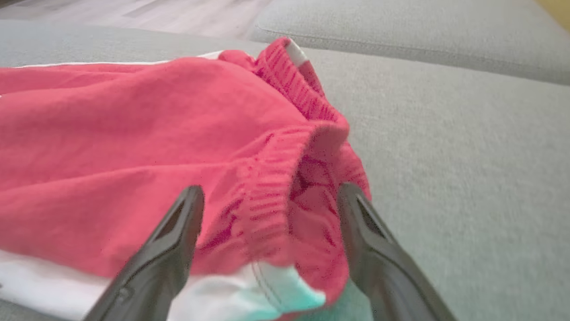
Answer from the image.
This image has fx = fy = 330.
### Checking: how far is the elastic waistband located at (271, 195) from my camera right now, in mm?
It's roughly 113 millimeters from the lens.

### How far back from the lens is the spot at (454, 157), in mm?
214 millimeters.

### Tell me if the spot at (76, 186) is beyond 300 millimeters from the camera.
no

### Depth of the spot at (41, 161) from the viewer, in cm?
That's 16.7 centimeters.

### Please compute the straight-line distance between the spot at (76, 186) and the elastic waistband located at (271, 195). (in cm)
~9.5 centimeters

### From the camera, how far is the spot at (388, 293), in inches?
Depth: 2.8 inches.

